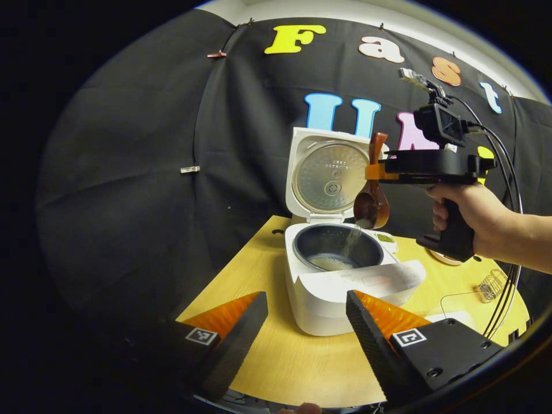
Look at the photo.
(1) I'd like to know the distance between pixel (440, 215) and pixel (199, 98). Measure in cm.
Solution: 98.8 centimeters
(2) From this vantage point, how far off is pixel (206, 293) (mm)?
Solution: 383 millimeters
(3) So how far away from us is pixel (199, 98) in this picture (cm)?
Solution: 68.2 centimeters
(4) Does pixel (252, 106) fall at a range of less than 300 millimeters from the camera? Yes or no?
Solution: no
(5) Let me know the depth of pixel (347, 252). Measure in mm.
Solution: 466 millimeters
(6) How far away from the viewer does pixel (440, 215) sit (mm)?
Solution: 153 millimeters
